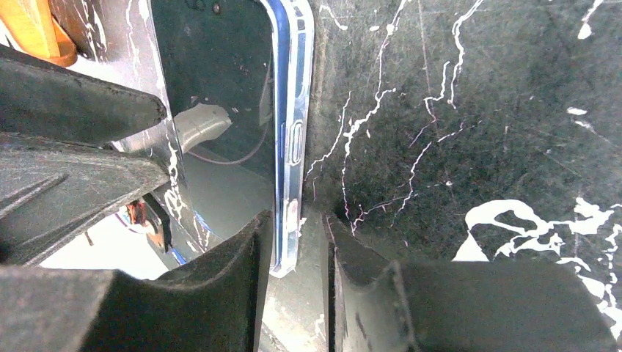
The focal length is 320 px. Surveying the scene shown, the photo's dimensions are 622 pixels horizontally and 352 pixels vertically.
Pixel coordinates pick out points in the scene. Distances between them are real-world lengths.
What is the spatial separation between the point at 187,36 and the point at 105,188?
0.255 ft

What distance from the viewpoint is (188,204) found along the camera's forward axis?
26.7 centimetres

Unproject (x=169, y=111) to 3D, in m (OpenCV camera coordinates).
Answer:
(-0.099, -0.047, 0.220)

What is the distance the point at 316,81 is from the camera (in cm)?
12.4

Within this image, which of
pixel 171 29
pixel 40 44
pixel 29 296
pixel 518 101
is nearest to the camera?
pixel 29 296

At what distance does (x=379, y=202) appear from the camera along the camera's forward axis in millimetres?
127

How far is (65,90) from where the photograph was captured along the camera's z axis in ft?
0.488

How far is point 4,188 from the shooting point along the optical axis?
11.3 cm

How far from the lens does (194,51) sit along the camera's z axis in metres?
0.149

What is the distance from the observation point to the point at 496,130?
0.089 meters

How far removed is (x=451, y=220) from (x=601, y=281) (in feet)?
0.134

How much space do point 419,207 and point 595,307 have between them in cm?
8.5

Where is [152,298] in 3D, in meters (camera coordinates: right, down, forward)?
(-0.022, 0.017, 0.044)

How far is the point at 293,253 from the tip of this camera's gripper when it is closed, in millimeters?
39

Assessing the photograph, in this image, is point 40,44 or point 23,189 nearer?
point 23,189

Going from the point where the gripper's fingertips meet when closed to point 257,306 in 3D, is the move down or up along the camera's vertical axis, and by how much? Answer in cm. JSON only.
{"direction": "down", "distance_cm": 3.3}

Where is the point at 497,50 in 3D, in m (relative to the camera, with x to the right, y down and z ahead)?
(0.048, -0.033, 0.081)

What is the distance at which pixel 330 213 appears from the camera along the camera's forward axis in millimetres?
140

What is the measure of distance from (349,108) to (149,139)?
212 mm

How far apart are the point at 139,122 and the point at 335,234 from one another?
12.8 cm

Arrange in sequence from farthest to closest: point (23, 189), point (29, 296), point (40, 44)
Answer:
point (40, 44) > point (23, 189) > point (29, 296)

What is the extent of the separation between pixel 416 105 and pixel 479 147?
0.075ft

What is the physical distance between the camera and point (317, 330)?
204 millimetres

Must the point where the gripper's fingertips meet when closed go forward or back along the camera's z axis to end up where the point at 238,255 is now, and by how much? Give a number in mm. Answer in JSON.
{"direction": "back", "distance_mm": 58}

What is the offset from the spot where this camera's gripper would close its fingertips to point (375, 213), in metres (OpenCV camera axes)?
(0.034, -0.004, -0.018)

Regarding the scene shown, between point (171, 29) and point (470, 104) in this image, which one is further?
point (171, 29)

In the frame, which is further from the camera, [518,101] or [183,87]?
[183,87]
